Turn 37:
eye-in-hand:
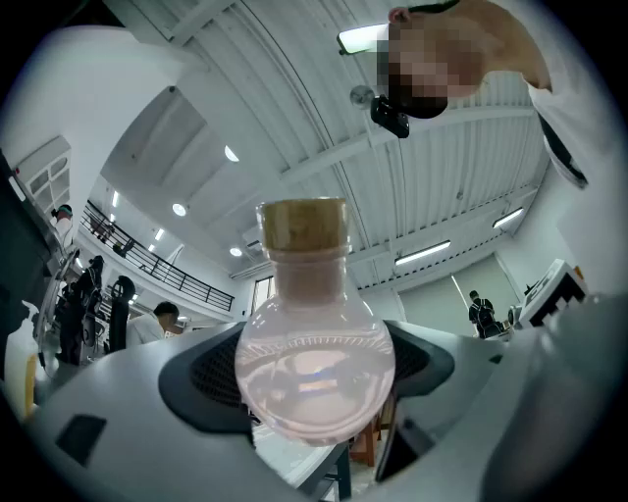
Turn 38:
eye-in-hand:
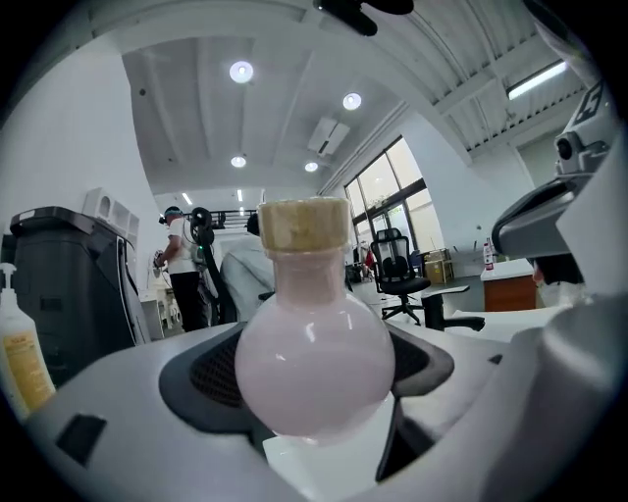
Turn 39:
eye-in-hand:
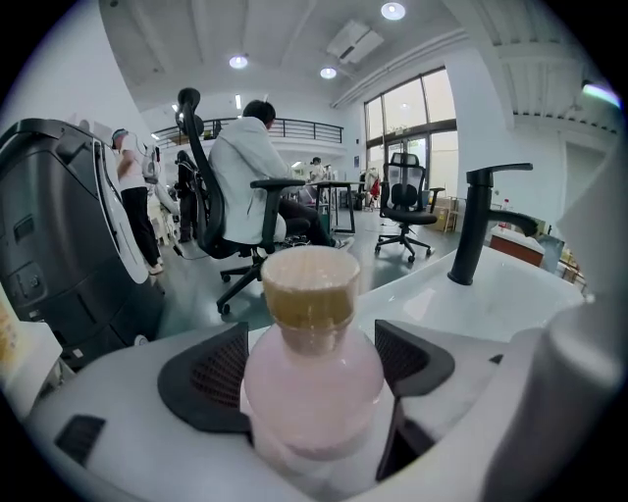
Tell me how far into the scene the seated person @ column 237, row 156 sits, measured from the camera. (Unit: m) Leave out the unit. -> 0.53
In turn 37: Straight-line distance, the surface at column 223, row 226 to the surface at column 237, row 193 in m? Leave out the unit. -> 1.77
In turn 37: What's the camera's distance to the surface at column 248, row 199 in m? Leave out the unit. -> 5.14
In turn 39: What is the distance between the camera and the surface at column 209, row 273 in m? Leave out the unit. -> 1.19
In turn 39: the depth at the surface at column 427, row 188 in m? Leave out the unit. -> 3.34
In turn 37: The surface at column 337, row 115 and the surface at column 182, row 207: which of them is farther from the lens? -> surface at column 182, row 207
